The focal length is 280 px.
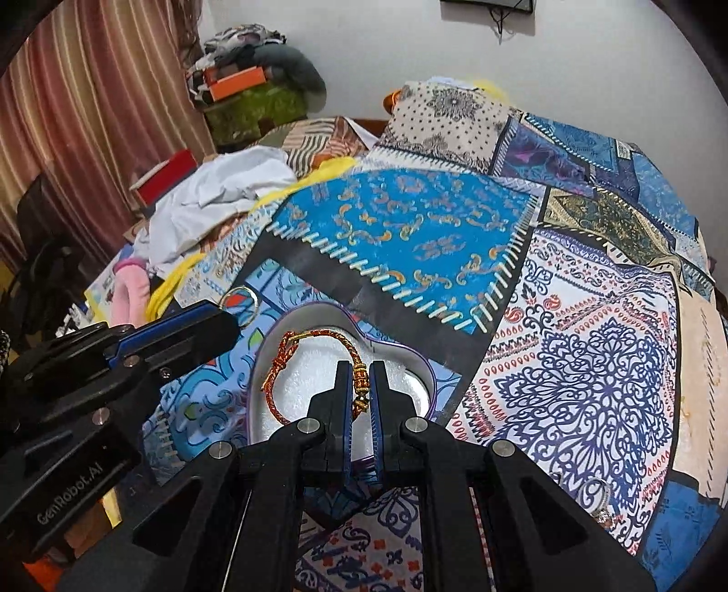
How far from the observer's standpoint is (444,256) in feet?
0.724

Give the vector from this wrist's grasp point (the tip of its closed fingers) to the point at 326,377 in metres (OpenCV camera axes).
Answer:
(-0.017, 0.006, 0.024)

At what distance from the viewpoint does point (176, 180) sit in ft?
2.840

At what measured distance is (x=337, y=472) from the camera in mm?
65

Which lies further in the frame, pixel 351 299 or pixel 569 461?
pixel 351 299

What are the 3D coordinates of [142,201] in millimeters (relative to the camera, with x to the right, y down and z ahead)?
(-820, -383, 804)

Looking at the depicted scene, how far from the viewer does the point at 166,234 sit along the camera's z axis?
0.570 metres

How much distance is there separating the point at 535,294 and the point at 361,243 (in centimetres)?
14.8

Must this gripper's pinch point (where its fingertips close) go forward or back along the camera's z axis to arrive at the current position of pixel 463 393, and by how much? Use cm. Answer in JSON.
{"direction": "forward", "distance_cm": 2.8}

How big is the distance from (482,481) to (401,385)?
0.086 meters

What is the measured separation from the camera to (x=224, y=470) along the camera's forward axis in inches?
2.21

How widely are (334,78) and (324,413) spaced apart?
1731mm

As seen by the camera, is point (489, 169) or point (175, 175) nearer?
point (489, 169)

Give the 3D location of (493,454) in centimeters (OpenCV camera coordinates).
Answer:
(3.8, 4.2, 6.2)

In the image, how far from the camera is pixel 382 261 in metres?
0.222

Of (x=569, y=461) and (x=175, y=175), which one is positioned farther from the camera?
(x=175, y=175)

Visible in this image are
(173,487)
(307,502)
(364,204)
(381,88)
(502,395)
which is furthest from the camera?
(381,88)

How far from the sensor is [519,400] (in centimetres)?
13.7

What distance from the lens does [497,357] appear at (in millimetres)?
167

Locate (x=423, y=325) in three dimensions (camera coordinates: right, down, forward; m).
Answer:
(0.048, 0.017, 0.191)

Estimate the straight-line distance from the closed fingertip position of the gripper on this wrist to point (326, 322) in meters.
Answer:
0.050

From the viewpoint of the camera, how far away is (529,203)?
0.291 meters

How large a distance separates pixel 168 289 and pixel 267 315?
39.1 cm

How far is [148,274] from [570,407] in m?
0.726

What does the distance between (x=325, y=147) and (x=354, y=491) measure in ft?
3.068

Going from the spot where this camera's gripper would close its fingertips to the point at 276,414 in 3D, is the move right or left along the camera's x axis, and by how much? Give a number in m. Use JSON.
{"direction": "left", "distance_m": 0.042}

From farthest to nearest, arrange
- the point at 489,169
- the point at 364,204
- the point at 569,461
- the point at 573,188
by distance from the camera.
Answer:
the point at 489,169 > the point at 573,188 > the point at 364,204 > the point at 569,461
